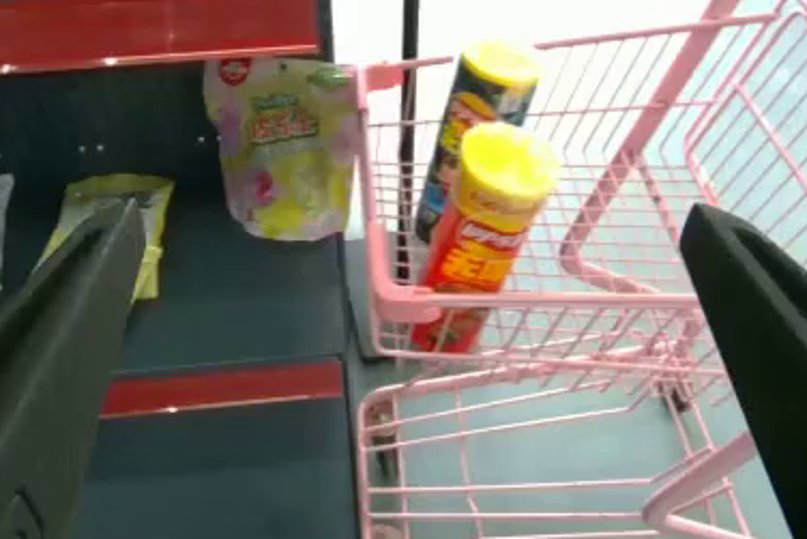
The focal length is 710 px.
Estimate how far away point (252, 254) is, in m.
0.82
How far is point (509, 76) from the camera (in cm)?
55.3
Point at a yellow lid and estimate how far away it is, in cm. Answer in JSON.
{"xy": [503, 63], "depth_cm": 55.8}
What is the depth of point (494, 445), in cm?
118.6
